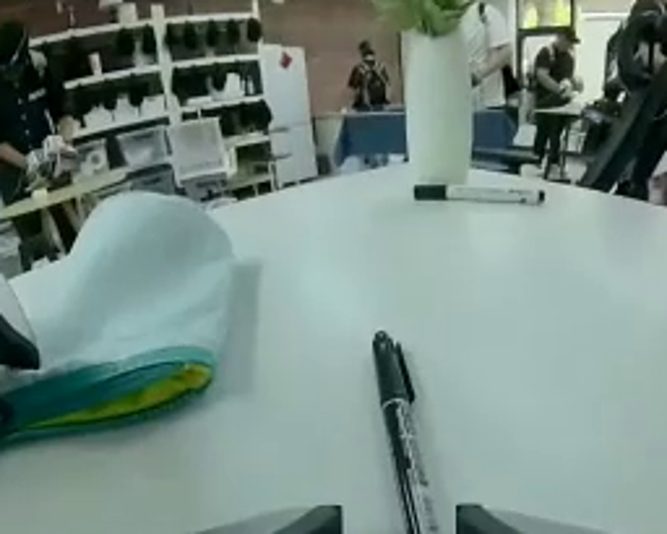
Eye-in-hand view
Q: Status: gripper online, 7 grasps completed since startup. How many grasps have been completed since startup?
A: It has completed 7 grasps since startup.
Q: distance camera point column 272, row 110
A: 411.4 centimetres
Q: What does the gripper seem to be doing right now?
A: It seems to be lining up to pick up a marker from the white table.
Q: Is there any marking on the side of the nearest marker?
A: Yes, there is pale lettering along its dark barrel.
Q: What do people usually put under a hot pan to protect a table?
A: A trivet or heat-resistant mat.
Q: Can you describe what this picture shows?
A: A round white table holds two markers, a pale vase with greenery and a folded light-coloured cloth item with teal edging, while several people stand at tables in a busy room behind it.
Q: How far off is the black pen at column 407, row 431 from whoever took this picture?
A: 13.1 centimetres
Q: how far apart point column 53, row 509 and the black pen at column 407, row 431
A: 14.2 centimetres
